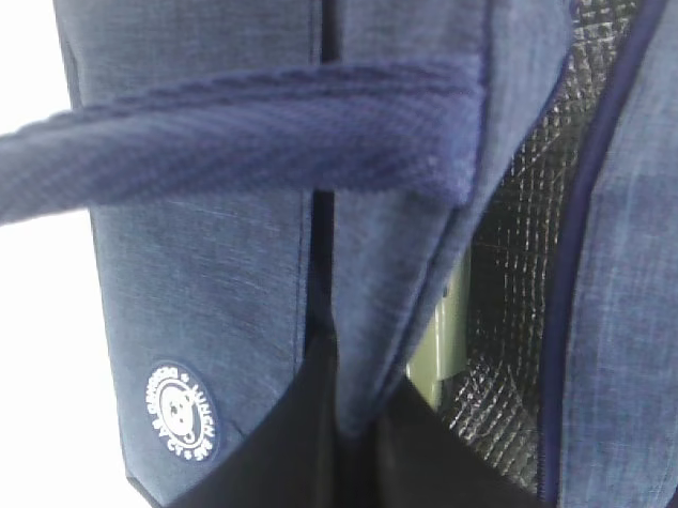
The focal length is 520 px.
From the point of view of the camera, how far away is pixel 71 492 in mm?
251

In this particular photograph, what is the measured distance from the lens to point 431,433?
8.0 cm

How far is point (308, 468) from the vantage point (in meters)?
0.07

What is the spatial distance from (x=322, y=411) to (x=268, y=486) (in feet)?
0.07

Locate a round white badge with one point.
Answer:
[183,412]

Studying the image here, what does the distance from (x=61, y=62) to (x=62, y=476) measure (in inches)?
7.19

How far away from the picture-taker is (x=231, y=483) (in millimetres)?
67

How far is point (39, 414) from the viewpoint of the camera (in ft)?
0.78

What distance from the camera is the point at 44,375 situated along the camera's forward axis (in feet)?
0.77

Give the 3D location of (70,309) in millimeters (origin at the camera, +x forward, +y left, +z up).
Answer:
(233, 117, -24)

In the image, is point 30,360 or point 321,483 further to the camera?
point 30,360

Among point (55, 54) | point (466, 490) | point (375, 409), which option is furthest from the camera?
point (55, 54)

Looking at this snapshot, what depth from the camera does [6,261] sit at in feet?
0.71

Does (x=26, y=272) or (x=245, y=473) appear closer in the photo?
(x=245, y=473)

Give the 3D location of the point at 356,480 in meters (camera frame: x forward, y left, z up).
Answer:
(0.081, -0.003, -0.034)

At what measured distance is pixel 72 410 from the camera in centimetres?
24.3

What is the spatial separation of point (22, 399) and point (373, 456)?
0.700ft

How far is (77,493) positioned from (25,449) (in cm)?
3.4
